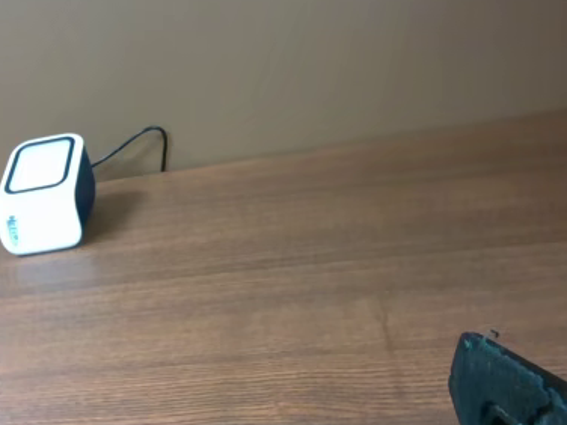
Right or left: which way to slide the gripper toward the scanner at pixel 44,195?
left
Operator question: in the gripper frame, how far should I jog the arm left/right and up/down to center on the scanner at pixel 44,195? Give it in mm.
left by 178 mm and down by 156 mm
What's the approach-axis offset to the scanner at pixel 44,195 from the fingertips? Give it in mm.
373 mm
